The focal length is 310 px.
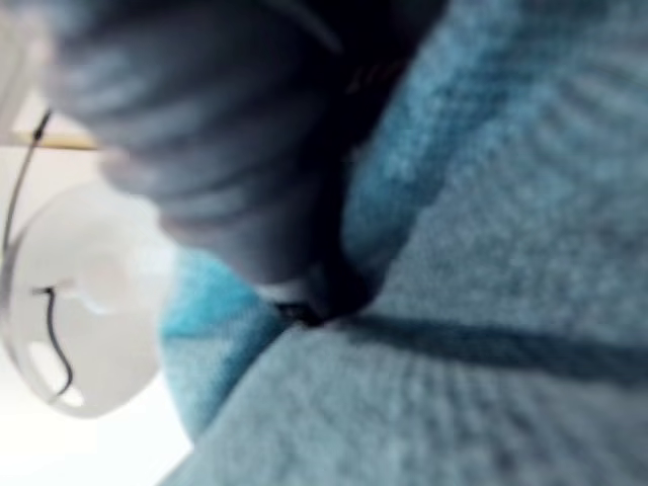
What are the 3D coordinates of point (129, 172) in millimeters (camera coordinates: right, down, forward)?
(-31, -14, 51)

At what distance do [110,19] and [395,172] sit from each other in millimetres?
50

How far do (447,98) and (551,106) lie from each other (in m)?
0.017

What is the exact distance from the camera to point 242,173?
0.169 ft

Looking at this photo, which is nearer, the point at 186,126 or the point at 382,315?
the point at 186,126

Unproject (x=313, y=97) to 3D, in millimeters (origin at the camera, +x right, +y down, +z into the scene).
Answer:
(0, -26, 52)

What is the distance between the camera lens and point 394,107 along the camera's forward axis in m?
0.061

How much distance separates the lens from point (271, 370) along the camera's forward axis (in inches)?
2.78

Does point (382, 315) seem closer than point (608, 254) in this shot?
No

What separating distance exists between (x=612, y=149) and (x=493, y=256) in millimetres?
22

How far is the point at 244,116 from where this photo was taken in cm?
4.7

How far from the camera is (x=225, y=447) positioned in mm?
67

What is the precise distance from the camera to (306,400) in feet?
0.205

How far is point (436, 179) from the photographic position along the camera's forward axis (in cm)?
6.2

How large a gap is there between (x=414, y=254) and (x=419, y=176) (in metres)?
0.016

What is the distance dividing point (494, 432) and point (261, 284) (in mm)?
49

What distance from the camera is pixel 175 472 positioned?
74 millimetres

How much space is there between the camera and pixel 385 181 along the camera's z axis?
64 millimetres

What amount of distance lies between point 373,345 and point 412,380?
0.011m

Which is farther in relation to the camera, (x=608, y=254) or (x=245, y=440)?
(x=245, y=440)

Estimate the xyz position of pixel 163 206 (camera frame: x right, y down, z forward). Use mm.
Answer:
(-28, -9, 56)
